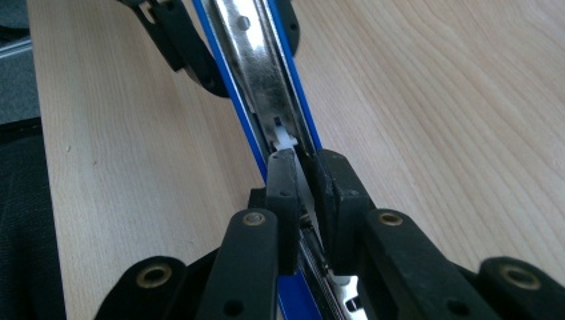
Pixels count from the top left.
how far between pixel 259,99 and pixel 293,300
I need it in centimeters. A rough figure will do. 7
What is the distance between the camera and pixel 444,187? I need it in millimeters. 150
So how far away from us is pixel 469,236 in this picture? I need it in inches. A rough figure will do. 6
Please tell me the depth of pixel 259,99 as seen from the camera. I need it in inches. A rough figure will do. 4
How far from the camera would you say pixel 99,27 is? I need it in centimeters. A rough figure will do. 19
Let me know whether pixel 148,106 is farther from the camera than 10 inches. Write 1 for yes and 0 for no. 0
